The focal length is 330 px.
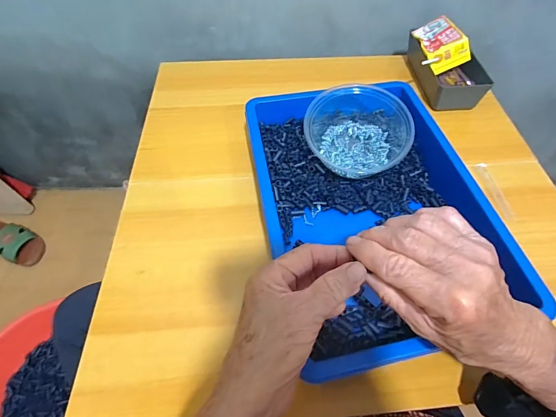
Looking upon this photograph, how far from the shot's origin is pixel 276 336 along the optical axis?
0.21 metres

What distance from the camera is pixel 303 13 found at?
0.62 m

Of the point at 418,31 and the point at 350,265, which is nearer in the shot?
the point at 350,265

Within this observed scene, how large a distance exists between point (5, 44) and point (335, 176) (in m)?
0.67

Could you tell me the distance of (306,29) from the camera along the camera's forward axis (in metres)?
0.65

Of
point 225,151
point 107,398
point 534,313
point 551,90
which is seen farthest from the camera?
point 551,90

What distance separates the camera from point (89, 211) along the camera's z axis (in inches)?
42.99

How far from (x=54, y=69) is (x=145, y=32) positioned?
8.18 inches

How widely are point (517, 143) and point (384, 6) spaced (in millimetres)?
343

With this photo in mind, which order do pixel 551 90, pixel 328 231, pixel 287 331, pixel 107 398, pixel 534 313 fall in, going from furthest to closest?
pixel 551 90
pixel 328 231
pixel 107 398
pixel 534 313
pixel 287 331

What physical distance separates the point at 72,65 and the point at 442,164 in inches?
28.99

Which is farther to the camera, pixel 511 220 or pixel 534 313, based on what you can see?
pixel 511 220

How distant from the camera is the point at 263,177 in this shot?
397 mm

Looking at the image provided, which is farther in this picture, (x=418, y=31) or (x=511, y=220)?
(x=418, y=31)

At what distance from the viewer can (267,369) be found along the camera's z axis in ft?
0.66

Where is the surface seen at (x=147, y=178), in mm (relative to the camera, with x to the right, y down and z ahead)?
(-175, -41, 471)

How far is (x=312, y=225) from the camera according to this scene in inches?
16.52

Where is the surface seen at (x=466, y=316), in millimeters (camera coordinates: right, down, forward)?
(114, 65, 193)

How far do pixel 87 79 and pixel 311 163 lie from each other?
0.58 meters

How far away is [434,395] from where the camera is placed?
0.31 m

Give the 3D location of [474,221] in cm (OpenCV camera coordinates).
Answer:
(22.5, 1.5, 36.5)

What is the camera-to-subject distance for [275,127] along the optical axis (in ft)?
1.60

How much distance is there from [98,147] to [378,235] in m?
0.91
